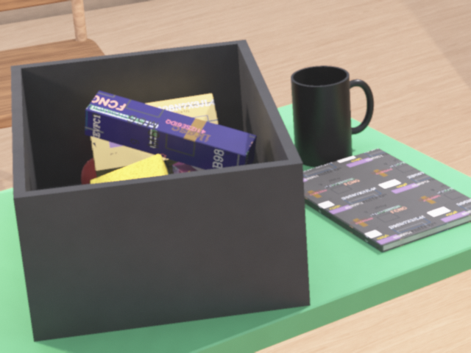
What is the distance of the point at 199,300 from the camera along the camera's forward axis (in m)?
1.606

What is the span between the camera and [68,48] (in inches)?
138.32

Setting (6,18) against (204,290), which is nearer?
(204,290)

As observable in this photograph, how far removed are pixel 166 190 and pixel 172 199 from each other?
1.3cm

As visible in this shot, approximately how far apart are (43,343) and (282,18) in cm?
352.9

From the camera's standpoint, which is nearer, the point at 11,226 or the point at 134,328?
the point at 134,328

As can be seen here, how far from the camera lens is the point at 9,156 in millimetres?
4126

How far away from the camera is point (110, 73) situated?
1.898 metres

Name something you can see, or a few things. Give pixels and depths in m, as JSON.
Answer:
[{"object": "mug", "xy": [325, 113], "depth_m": 1.922}]

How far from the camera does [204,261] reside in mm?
1587

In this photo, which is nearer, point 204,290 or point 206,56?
point 204,290

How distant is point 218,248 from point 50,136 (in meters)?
0.422

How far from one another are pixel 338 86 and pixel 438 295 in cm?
143.7

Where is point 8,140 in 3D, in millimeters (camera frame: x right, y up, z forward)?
(-640, 101, 4227)

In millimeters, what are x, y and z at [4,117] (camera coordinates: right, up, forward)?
(-486, 125, 3159)

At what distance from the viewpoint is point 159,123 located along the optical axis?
5.594ft

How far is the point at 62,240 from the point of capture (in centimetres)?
155.4

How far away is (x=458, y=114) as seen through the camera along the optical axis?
4178 mm
